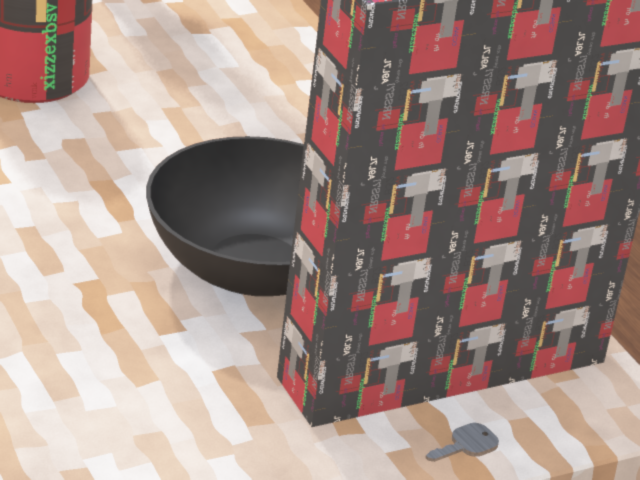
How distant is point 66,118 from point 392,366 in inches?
15.48

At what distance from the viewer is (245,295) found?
4.254 feet

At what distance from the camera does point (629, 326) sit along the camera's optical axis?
113.11 inches

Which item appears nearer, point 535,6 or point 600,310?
point 535,6

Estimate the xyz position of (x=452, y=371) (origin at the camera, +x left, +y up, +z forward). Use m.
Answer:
(-0.082, -0.082, 1.216)

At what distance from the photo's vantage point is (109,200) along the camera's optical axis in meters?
1.374

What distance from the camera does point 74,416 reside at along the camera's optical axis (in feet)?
3.857

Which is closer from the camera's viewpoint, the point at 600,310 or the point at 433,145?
the point at 433,145

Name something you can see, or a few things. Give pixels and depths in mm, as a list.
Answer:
- bowl [230, 210]: 1358 mm

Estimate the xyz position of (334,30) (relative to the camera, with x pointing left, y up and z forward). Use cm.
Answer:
(-0.8, 11.4, 107.0)

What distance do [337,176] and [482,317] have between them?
160 mm

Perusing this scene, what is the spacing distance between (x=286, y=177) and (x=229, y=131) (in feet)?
0.392

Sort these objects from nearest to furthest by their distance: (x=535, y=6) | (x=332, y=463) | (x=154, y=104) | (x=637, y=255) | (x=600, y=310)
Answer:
(x=535, y=6), (x=332, y=463), (x=600, y=310), (x=154, y=104), (x=637, y=255)

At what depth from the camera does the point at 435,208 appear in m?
1.133

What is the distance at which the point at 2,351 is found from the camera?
4.004 feet

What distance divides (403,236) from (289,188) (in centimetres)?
24.2

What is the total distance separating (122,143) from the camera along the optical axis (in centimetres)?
143.8

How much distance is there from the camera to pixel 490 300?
3.923ft
